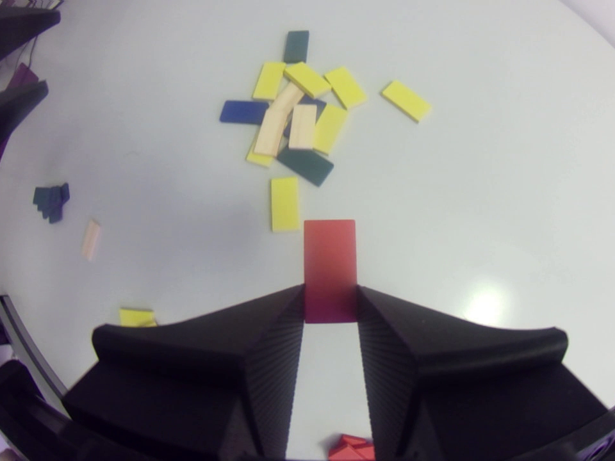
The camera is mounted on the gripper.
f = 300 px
further back: the spot at pixel [215, 143] or the spot at pixel [474, 314]	the spot at pixel [215, 143]
the spot at pixel [180, 120] depth (from camera)	25.3 cm
depth to the spot at pixel [502, 17]	23.2 cm
the spot at pixel [173, 76] camera depth	26.3 cm
the spot at pixel [547, 107] range from camera	21.5 cm
camera-to-spot at pixel [225, 20] distance	26.7 cm
